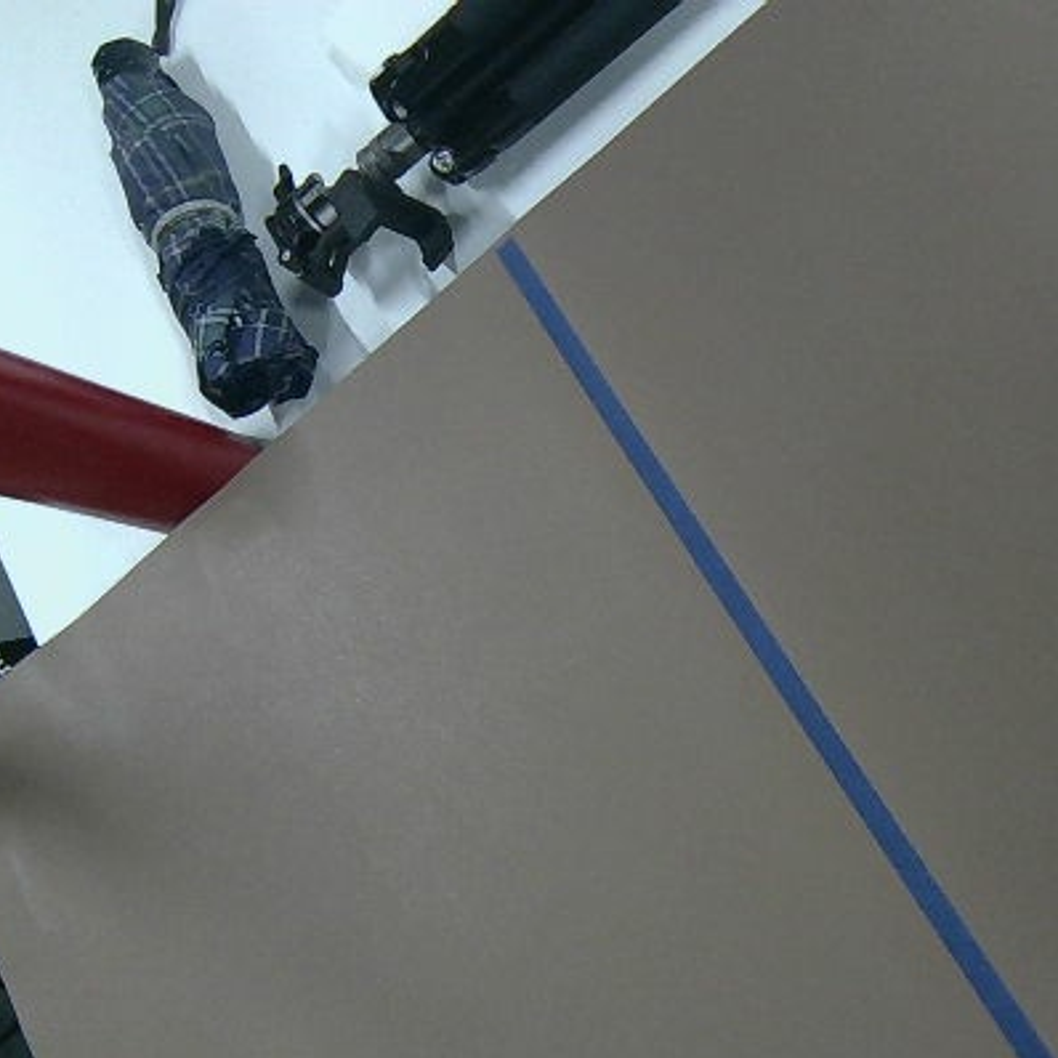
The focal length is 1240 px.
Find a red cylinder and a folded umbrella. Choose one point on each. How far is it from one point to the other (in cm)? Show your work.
Red cylinder: at (33, 439), depth ≈ 54.9 cm
Folded umbrella: at (195, 224), depth ≈ 66.5 cm
Difference in the image plane ≈ 13.8 cm
Depth difference = 66.5 − 54.9 = 11.6 cm
Distance = √(difference in the image plane² + depth difference²) = √(13.8² + 11.6²) = 18.0 cm
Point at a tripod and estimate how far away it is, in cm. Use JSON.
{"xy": [514, 65], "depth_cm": 61.3}
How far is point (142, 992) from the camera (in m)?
0.567
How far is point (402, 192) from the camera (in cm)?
62.9
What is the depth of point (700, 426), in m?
0.491
